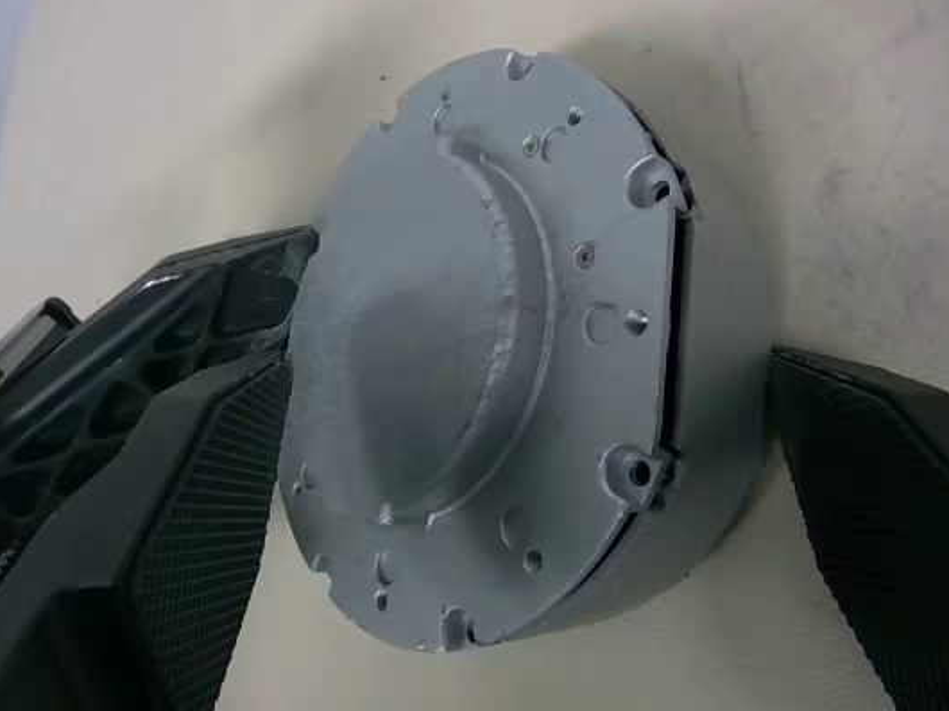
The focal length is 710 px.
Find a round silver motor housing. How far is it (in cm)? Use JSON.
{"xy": [525, 437], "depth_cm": 9.6}
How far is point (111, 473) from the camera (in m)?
0.07
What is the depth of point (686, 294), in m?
0.08
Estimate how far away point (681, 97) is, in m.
0.12
